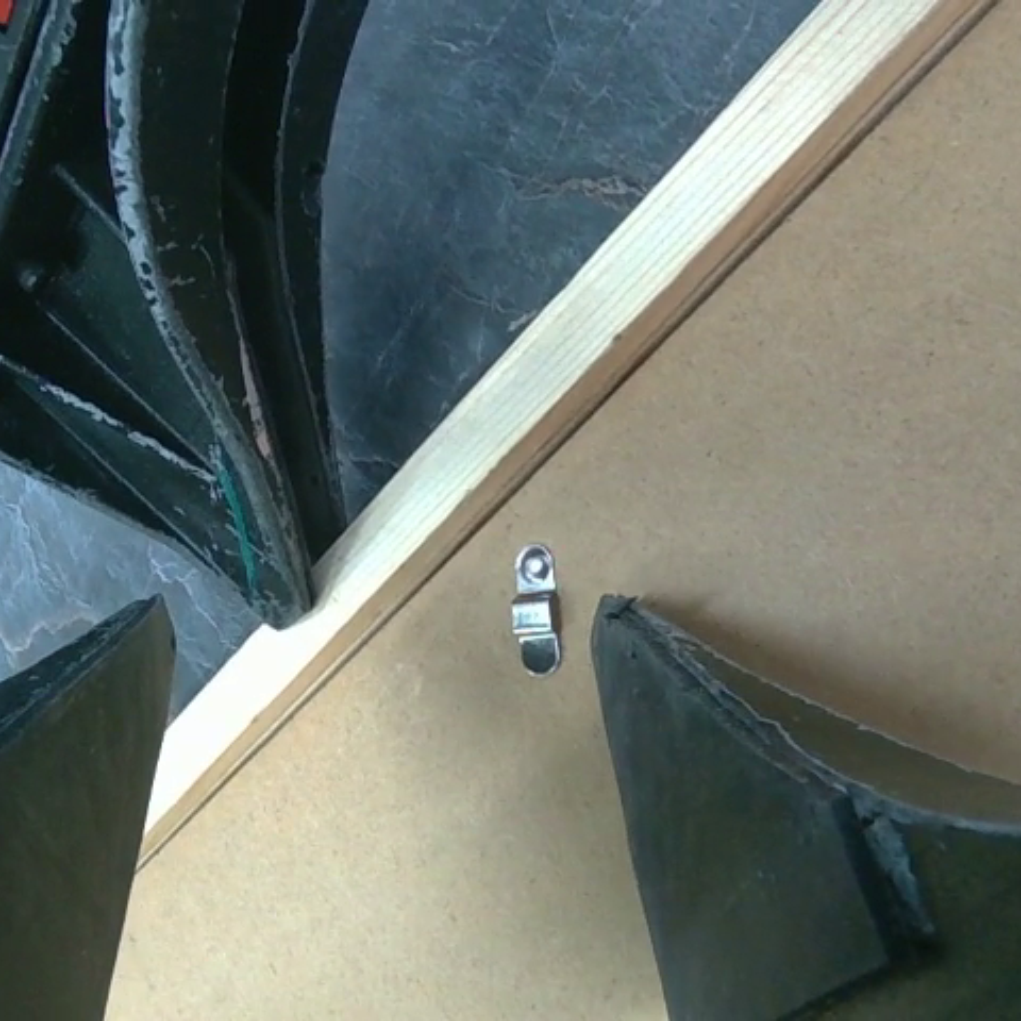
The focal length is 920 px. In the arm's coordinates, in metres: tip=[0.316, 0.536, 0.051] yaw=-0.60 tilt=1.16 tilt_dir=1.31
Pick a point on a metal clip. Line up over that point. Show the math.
Metal clip: pixel (537, 579)
Going straight down, the gripper lands at: (472, 623)
Gap right in the image ≈ 0.013 m
Gap up in the image ≈ 0.008 m
Image right, in the arm's axes = (cos(yaw), sin(yaw)) = (cos(-0.60), sin(-0.60)) = (0.825, -0.565)
Image up, in the arm's axes = (-sin(yaw), cos(yaw)) = (0.565, 0.825)
Move = gap right × image right + gap up × image up = 0.013 × (0.825, -0.565) + 0.008 × (0.565, 0.825) = (0.015, -0.001) m
New position = tip + move = (0.316, 0.536) + (0.015, -0.001) = (0.331, 0.535) m
Length of the move = √(0.015² + (-0.001)²) = 0.015 m
Lined up before moving (within 0.02 m)? 0.015 < 0.02, so yes
